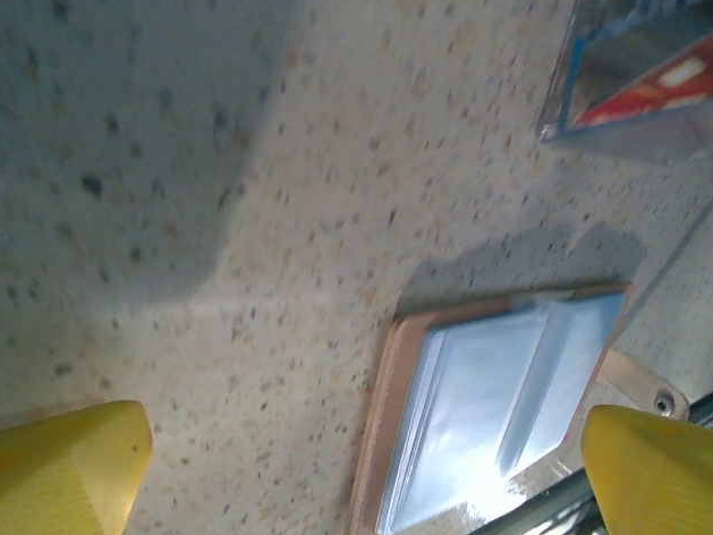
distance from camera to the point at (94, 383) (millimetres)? 97 mm
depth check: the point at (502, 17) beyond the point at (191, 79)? Yep
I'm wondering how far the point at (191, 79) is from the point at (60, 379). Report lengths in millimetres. 68 mm
